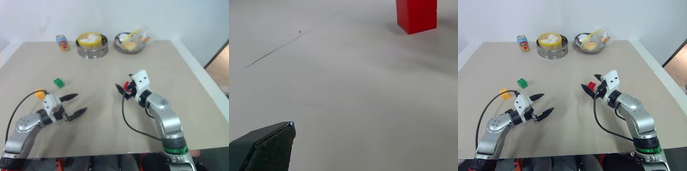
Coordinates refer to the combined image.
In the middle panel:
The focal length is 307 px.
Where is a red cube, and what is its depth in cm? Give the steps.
Pixel: (416, 5)
Edge pixels: (396, 8), (436, 5)
Apparent size = √((436 − 396)² + (8 − 5)²) = 40 px
True size ≈ 3.8 cm
Depth = focal length × true size ÷ apparent size = 307 × 3.8 ÷ 40 = 29.2 cm
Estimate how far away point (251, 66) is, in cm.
27.3
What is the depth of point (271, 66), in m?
0.268
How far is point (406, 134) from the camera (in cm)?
18.2
